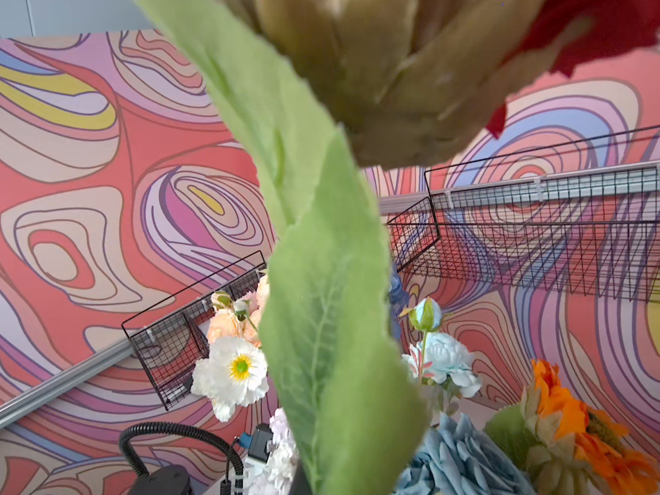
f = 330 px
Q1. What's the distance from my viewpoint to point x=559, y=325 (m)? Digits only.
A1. 0.598

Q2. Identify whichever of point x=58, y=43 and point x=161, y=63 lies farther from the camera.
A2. point x=161, y=63

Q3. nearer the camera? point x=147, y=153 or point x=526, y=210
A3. point x=526, y=210

